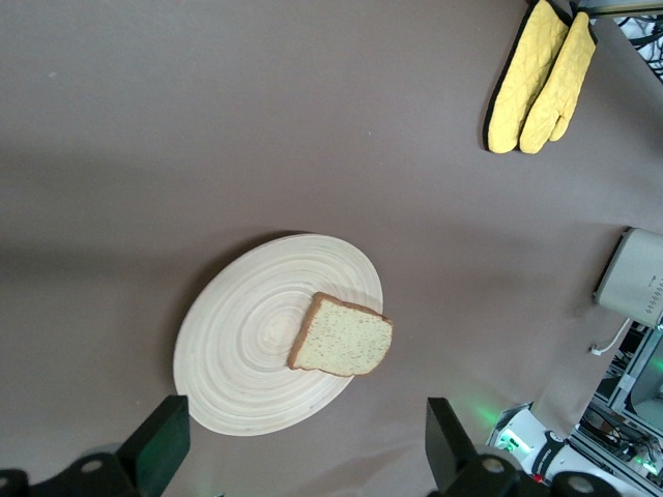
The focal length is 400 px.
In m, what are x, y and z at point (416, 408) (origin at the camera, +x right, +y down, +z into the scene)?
(0.176, 0.332, 0.855)

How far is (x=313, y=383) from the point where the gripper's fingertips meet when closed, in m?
0.460

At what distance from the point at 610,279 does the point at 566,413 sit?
0.641 m

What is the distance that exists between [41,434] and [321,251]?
0.368 metres

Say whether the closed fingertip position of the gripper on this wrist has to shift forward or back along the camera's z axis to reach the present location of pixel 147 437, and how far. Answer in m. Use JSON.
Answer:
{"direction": "back", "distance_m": 0.045}

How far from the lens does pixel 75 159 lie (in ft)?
1.162

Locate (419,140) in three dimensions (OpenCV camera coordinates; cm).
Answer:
(12.0, -16.1, 57.2)

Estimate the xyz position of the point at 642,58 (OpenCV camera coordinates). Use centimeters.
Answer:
(64.0, -40.5, 82.9)

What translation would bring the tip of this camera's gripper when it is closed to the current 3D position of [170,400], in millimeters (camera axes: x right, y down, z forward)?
(-48, -10, -22)

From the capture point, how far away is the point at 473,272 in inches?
30.57

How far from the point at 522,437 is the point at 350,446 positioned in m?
0.614

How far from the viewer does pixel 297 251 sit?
1.614 feet

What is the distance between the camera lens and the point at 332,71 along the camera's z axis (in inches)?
18.03

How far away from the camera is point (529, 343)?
1.062 m

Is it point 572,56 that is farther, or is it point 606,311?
point 606,311

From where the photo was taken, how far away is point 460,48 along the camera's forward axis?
1.804 ft

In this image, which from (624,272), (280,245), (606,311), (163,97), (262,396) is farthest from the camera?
(606,311)

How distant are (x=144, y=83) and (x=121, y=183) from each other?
9.5 centimetres

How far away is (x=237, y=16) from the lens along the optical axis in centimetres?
38.3

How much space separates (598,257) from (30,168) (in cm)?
124.9

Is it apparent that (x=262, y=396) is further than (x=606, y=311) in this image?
No

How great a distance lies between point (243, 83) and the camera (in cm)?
41.0

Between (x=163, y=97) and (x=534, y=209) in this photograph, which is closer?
(x=163, y=97)

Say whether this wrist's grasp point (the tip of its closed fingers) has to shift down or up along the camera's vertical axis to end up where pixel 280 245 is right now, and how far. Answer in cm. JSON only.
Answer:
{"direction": "up", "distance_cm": 7.1}

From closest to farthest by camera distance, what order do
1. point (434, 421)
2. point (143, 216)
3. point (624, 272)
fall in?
point (434, 421) < point (143, 216) < point (624, 272)

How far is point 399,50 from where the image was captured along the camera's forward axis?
49.6cm

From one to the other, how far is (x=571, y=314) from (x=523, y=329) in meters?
0.253
